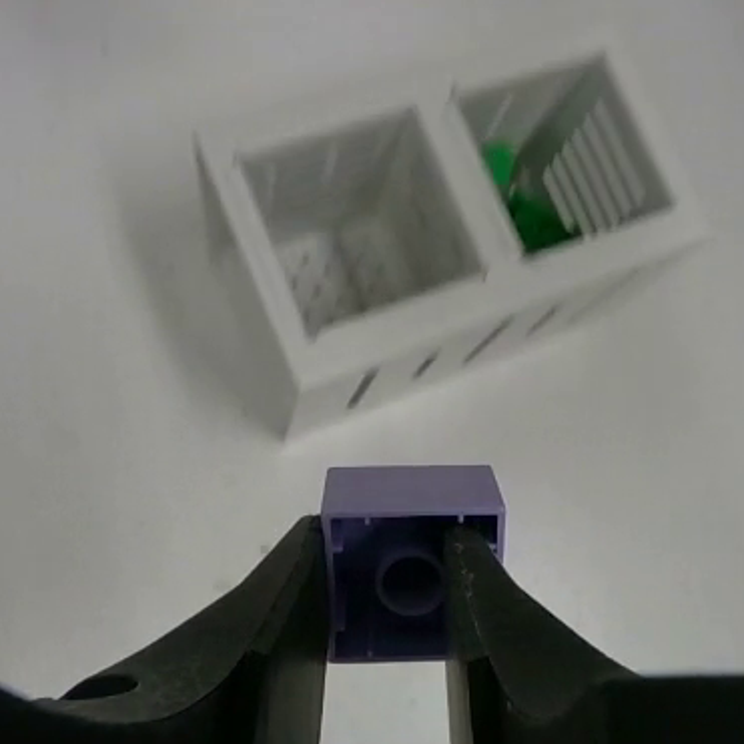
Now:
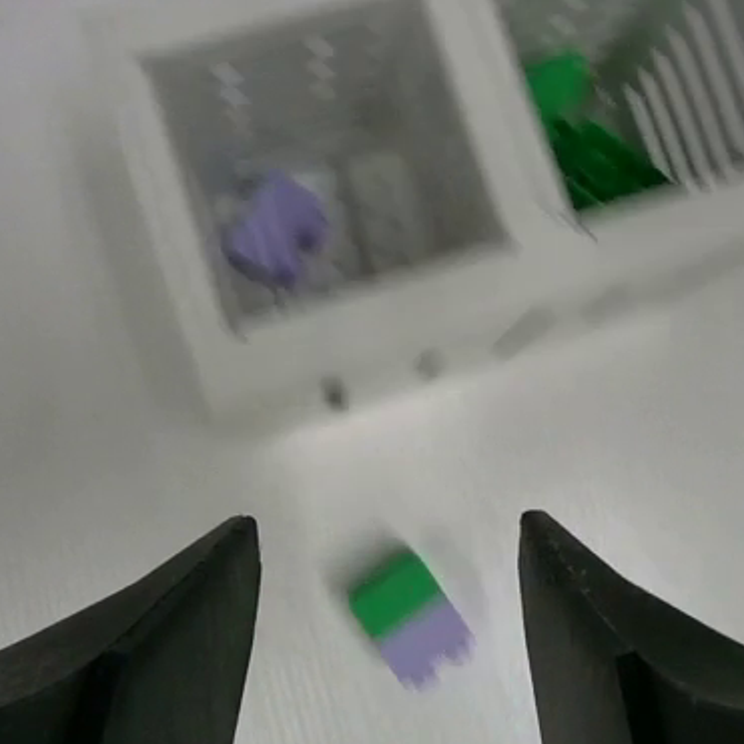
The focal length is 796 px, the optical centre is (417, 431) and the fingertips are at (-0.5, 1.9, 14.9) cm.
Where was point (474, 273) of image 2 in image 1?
[464, 293]
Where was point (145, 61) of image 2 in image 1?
[240, 159]
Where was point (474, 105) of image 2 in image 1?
[454, 183]
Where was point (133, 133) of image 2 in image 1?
[234, 206]
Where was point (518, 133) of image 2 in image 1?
[485, 200]
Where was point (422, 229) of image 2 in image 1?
[403, 272]
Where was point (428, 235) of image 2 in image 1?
[408, 276]
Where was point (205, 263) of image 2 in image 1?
[288, 289]
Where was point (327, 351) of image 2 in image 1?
[371, 350]
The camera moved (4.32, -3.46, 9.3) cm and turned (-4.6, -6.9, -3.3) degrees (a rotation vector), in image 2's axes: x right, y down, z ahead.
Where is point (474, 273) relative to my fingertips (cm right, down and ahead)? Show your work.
Match in image 1: (464, 293)
Lens distortion: small
Corrected for the turn = (464, 293) rotated by (4.6, 6.9, 3.3) degrees = (573, 229)
Parallax in x = 573 - 474 = 99 px
Pixels from centre = 573 - 417 = 156 px
Depth = (focal length × move right - pixels from centre × move ahead) / parallax = (796 × 4.32 - 156 × 9.3) / 99 = (3438.72 - 1450.8) / 99 = 1987.92 / 99 = 20.1 cm
Right of the camera = (x - centre x) × depth / focal length = (474 - 417) × 20.1 / 796 = 1.4 cm
Down from the camera = (y - centre y) × depth / focal length = (273 - 431) × 20.1 / 796 = -4.0 cm
Offset = (right, down, depth) - fingertips = (1.4, -4.0, 20.1) - (-0.5, 1.9, 14.9) = (1.9, -5.9, 5.2) cm
Between the fingers? no
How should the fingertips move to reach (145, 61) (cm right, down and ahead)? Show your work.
Match in image 1: (240, 159)
Lens distortion: small
Corrected for the turn = (240, 159) rotated by (4.6, 6.9, 3.3) degrees = (352, 84)
Parallax in x = 352 - 145 = 207 px
Pixels from centre = 352 - 417 = -65 px
Depth = (focal length × move right - pixels from centre × move ahead) / parallax = (796 × 4.32 - (-65) × 9.3) / 207 = (3438.72 - (-604.5)) / 207 = 4043.22 / 207 = 19.5 cm
Right of the camera = (x - centre x) × depth / focal length = (145 - 417) × 19.5 / 796 = -6.7 cm
Down from the camera = (y - centre y) × depth / focal length = (61 - 431) × 19.5 / 796 = -9.1 cm
Offset = (right, down, depth) - fingertips = (-6.7, -9.1, 19.5) - (-0.5, 1.9, 14.9) = (-6.2, -11.0, 4.6) cm
Between the fingers? no
